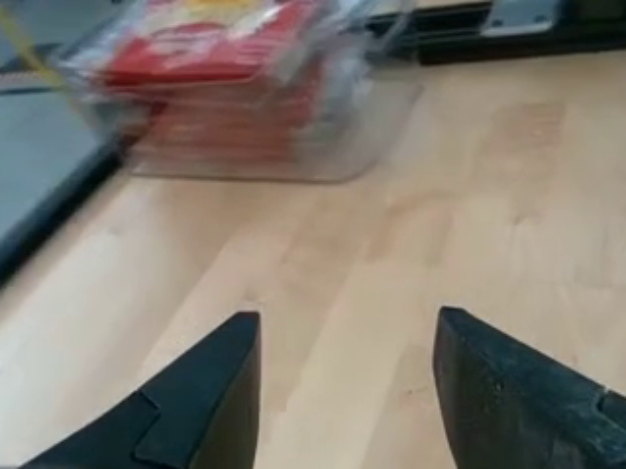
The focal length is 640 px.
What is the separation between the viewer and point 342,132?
46.0cm

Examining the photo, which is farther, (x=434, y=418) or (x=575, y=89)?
(x=575, y=89)

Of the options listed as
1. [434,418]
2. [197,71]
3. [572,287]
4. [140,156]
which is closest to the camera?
[434,418]

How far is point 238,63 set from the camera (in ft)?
1.292

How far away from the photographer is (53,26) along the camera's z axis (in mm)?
4420

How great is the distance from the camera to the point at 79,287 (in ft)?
1.383

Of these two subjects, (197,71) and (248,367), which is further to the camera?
(197,71)

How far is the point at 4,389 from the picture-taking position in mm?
363

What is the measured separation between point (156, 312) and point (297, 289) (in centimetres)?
8.9

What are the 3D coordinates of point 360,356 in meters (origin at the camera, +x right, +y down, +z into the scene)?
(0.022, 0.059, 0.308)

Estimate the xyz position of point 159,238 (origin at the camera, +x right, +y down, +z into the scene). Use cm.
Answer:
(-10.6, 0.3, 43.8)

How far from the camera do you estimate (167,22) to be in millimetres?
449

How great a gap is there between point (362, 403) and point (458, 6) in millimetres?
387

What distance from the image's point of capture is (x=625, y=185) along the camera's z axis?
1.142ft

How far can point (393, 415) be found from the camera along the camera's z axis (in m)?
0.277

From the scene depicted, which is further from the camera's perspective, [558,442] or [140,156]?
[140,156]

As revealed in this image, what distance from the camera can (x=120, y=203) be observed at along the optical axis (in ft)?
1.619

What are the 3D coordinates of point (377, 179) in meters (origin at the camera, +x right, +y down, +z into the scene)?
(0.042, -0.036, 0.418)

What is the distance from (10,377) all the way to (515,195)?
0.313 metres

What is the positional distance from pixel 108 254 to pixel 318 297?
0.572 feet

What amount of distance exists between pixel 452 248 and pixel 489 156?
0.086 m

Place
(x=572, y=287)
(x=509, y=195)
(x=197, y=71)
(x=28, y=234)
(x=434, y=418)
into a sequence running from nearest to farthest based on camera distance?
(x=434, y=418), (x=572, y=287), (x=509, y=195), (x=197, y=71), (x=28, y=234)

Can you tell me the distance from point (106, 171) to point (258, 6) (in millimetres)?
194
